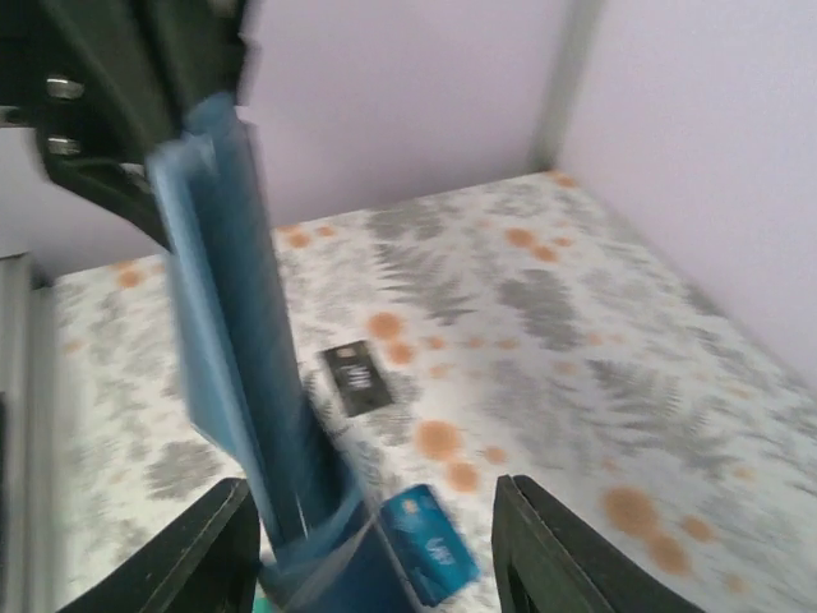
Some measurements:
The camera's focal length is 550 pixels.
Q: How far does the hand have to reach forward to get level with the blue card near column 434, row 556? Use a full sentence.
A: For the fingertips to be even with the blue card near column 434, row 556, the arm must advance 23.8 cm.
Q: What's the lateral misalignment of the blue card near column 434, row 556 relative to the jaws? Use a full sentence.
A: To line the gripper up with the blue card near column 434, row 556, it needs to move 4.2 cm to the right.
